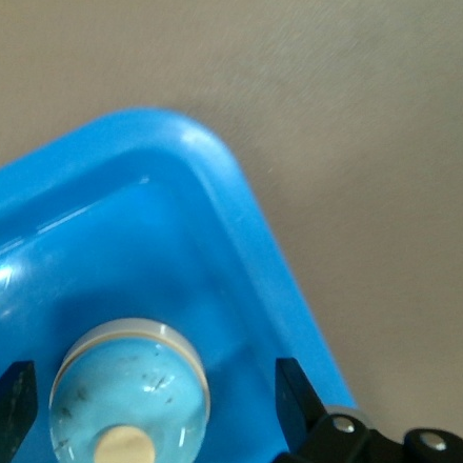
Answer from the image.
Need depth of the light blue bell at pixel <129, 390> from the camera. (Unit: inches)
Answer: 5.2in
How far across, left or right, is the light blue bell at pixel <129, 390> from the jaws? (Unit: inches)
Answer: Left by 0.3in
